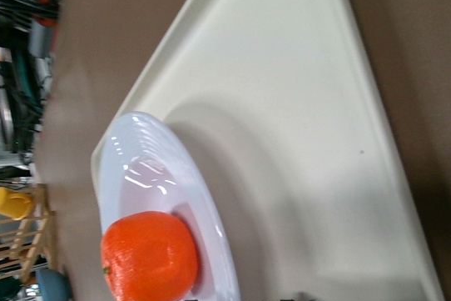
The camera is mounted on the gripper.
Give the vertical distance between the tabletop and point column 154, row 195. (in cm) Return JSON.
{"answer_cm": 1.7}

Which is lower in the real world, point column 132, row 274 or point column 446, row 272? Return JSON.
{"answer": "point column 446, row 272"}

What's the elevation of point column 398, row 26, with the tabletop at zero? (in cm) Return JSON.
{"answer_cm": 0.0}

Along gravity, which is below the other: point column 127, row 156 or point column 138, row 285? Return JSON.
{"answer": "point column 127, row 156"}

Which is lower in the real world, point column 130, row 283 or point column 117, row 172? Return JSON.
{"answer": "point column 117, row 172"}

